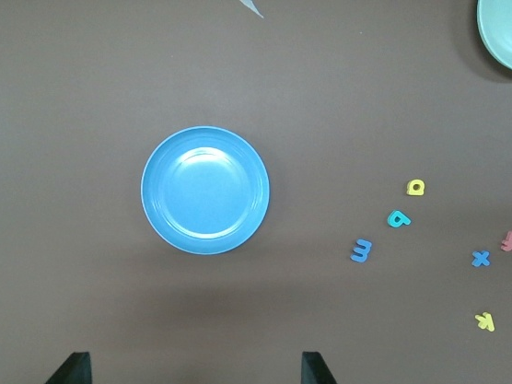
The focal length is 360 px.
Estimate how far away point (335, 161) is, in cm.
56.2
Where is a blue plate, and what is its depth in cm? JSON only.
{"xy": [205, 179], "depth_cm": 56.4}
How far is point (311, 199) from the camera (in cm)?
57.2
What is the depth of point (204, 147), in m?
0.56
